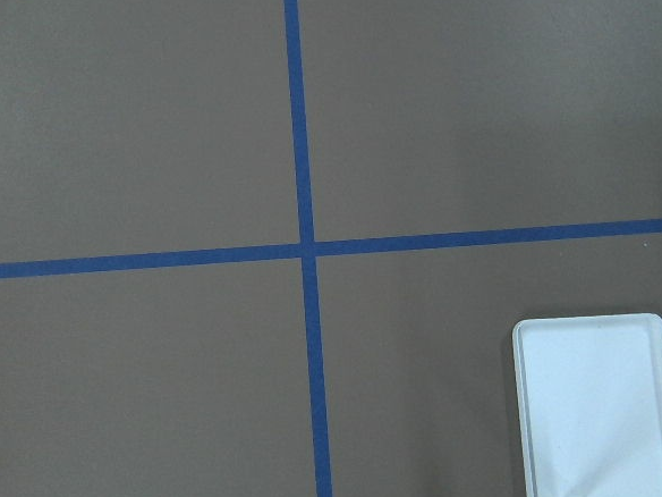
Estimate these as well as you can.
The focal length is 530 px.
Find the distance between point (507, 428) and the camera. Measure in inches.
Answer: That's 13.9 in.
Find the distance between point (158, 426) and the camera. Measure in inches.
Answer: That's 13.6 in.
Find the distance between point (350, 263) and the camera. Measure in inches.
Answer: That's 14.4 in.
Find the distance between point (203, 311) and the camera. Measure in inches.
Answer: That's 14.1 in.
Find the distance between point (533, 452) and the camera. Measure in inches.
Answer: That's 13.7 in.
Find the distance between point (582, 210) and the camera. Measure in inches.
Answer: That's 14.8 in.
